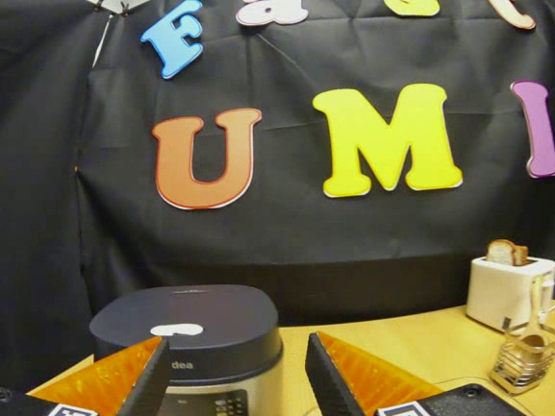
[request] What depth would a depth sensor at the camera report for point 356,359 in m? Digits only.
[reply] 0.117
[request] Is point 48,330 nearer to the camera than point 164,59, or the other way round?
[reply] point 48,330
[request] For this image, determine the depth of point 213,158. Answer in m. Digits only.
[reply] 0.746
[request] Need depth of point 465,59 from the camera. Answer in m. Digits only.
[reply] 0.599
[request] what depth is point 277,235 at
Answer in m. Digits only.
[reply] 0.705
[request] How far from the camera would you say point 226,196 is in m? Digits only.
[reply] 0.729
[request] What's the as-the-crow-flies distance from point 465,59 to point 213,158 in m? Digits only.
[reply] 0.746
